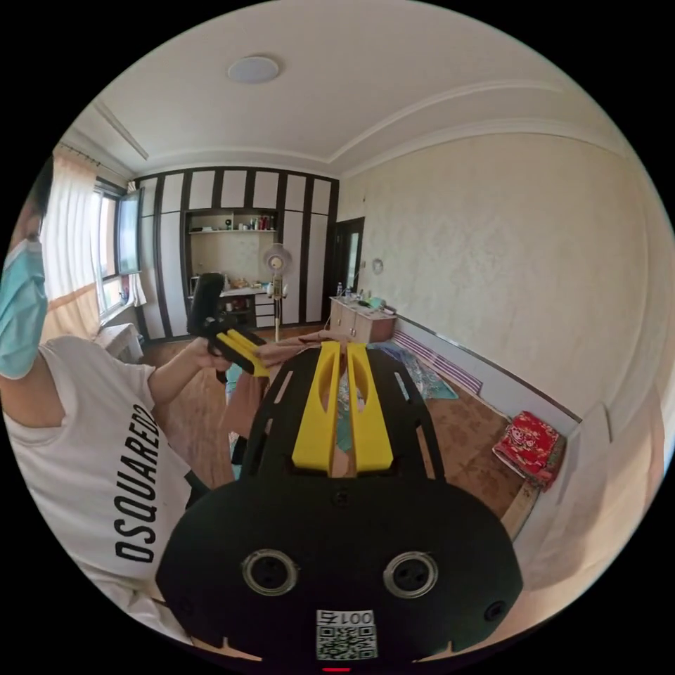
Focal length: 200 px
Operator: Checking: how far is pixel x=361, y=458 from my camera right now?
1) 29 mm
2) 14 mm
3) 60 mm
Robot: 3) 60 mm
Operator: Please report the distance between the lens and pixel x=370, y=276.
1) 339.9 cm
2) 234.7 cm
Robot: 1) 339.9 cm
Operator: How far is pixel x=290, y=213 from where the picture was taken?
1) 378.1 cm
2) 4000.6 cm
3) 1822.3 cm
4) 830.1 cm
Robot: 1) 378.1 cm
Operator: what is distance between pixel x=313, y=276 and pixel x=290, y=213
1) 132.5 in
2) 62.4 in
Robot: 2) 62.4 in
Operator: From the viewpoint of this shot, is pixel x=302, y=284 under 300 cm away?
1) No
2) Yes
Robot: 1) No
